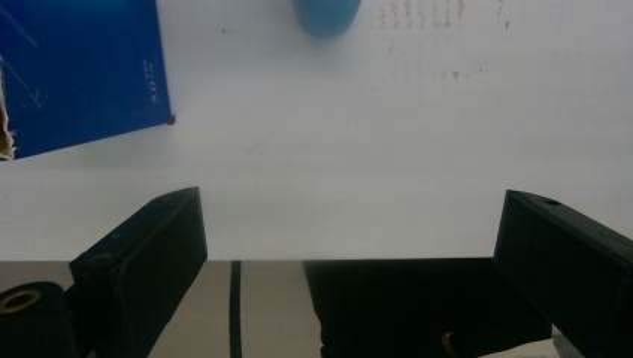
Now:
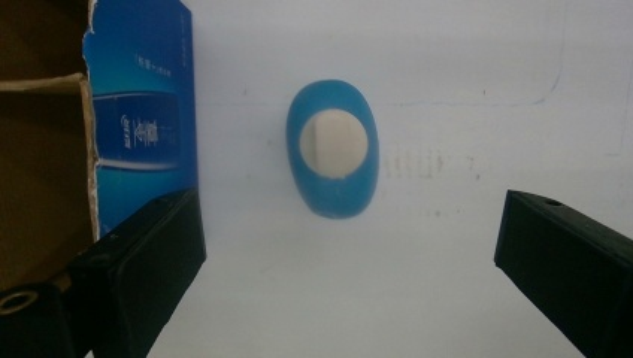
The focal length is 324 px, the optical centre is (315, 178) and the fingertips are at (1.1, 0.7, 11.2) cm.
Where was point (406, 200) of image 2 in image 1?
[419, 60]
